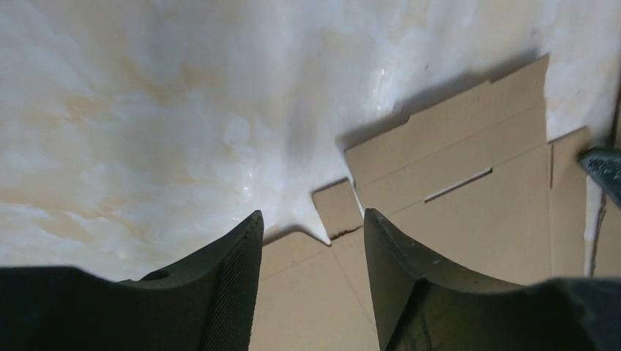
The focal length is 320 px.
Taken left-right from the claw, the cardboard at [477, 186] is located 4.4 in to the right.
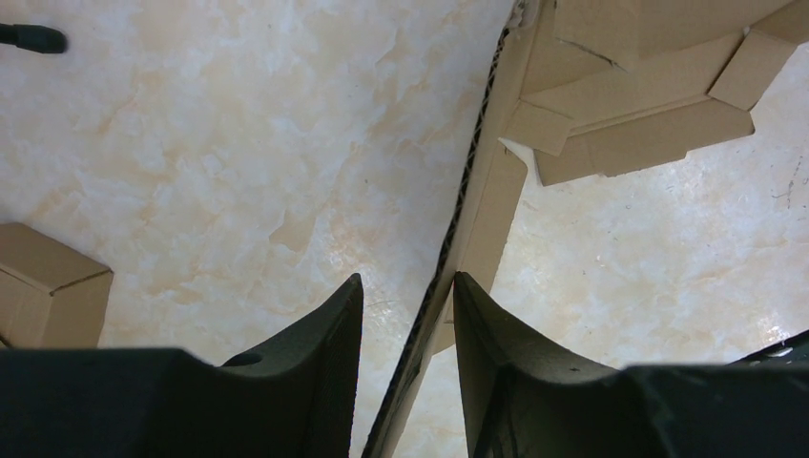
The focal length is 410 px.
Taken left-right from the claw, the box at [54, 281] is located 10.3 in to the left.
